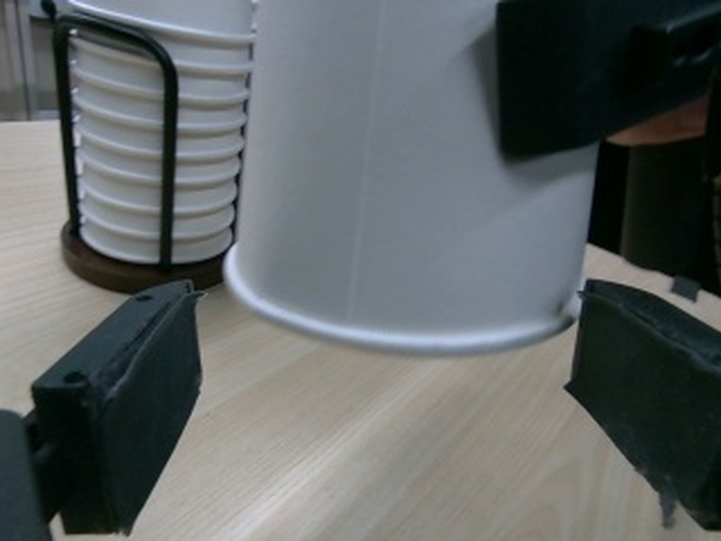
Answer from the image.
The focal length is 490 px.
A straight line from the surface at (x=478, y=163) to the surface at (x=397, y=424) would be 6.5 in long.
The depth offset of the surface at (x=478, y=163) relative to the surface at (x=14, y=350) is -5.2 in.
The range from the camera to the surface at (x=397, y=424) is 8.7 in.
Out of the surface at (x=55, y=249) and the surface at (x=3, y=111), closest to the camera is the surface at (x=55, y=249).
